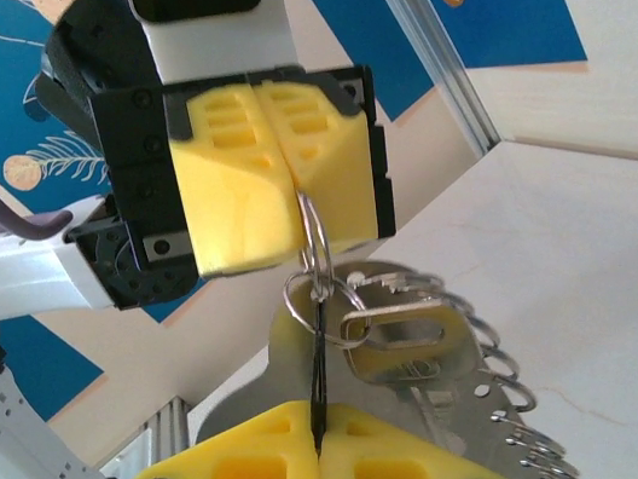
how far between pixel [100, 393] and pixel [177, 243]
Measure in centimeters.
Answer:
74.4 centimetres
Can you measure pixel [516, 38] to pixel [532, 139]? Measure in centimeters.
Answer:
18.7 centimetres
Judging by depth only, is pixel [441, 253] nearer to the viewer than pixel [100, 393]? Yes or no?
Answer:
yes
Check if pixel [312, 11] is closer to camera than pixel [177, 243]. Yes or no?
Answer:
no
